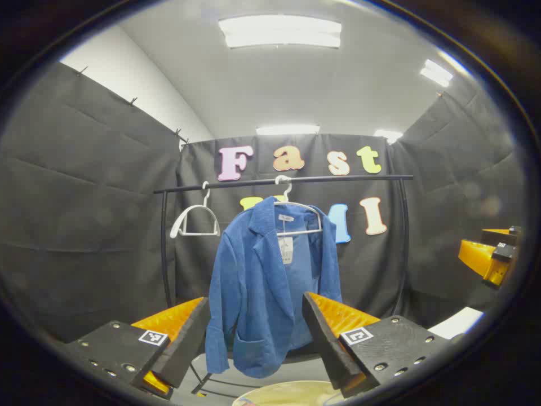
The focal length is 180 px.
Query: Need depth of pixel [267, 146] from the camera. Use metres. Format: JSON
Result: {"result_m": 1.40}
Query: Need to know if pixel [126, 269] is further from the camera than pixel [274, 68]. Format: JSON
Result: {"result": false}
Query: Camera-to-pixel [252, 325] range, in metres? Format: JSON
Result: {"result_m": 0.39}
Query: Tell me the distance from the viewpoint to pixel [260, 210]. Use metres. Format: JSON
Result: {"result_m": 0.48}
